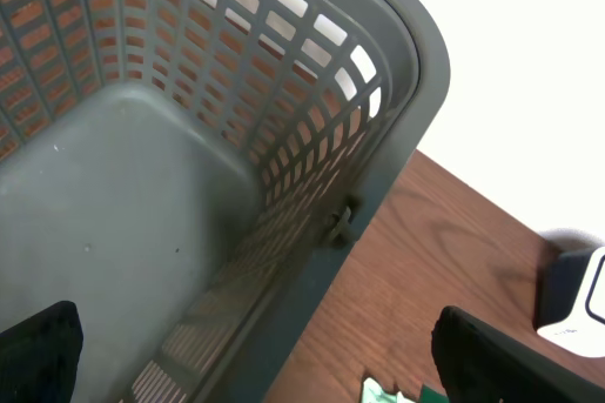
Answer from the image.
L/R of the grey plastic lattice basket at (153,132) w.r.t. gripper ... left
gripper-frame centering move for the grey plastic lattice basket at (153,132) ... left: 0.13 metres and down: 0.06 metres
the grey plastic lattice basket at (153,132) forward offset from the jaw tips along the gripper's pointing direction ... 0.37 metres
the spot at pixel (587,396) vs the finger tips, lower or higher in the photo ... lower
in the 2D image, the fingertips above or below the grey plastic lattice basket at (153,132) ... below
